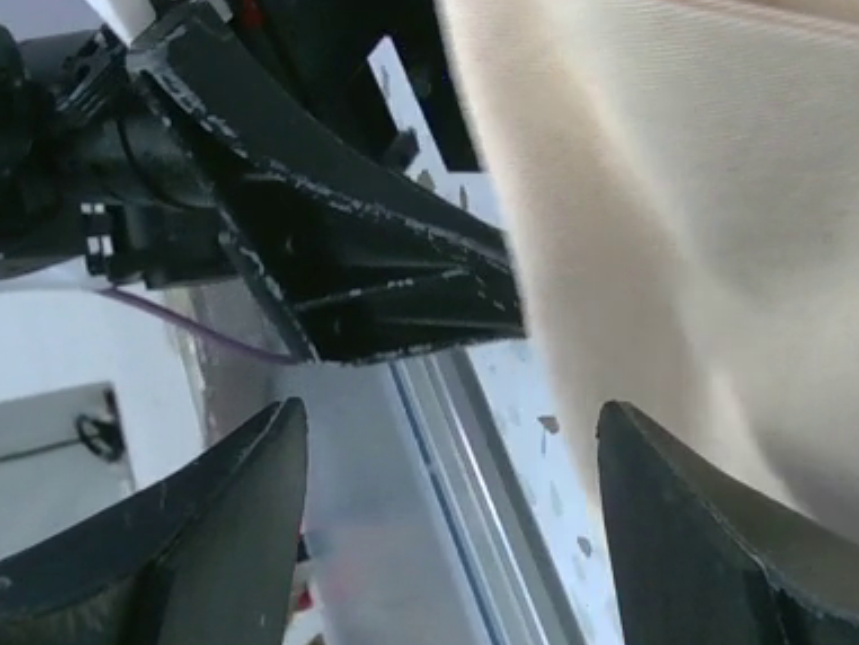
Is the fingertip distance to the fabric at [806, 28] shorter than 4 centimeters?
[A] Yes
[B] No
B
